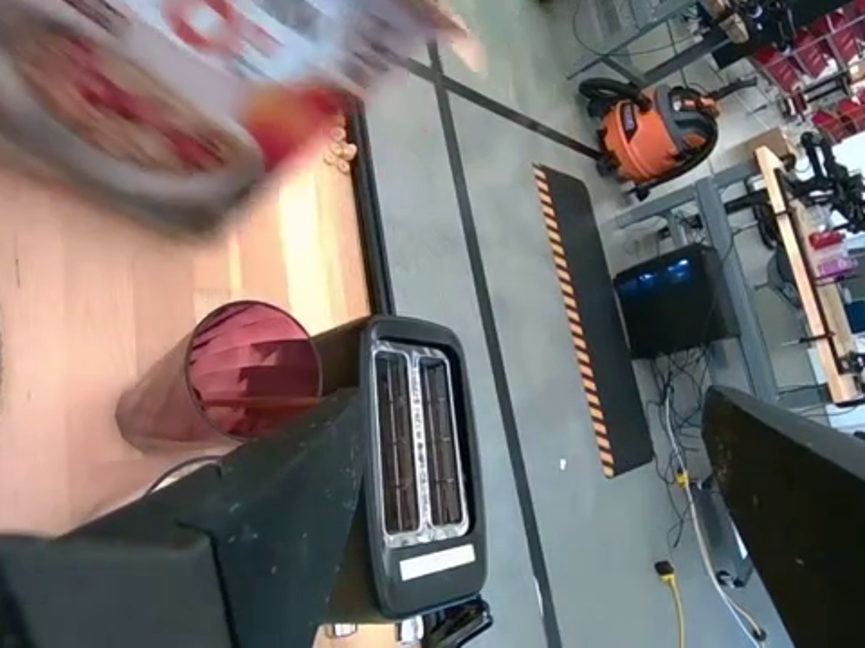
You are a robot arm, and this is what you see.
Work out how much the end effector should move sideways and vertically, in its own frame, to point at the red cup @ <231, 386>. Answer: 7.4 inches left; 5.4 inches down
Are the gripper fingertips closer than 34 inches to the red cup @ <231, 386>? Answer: Yes
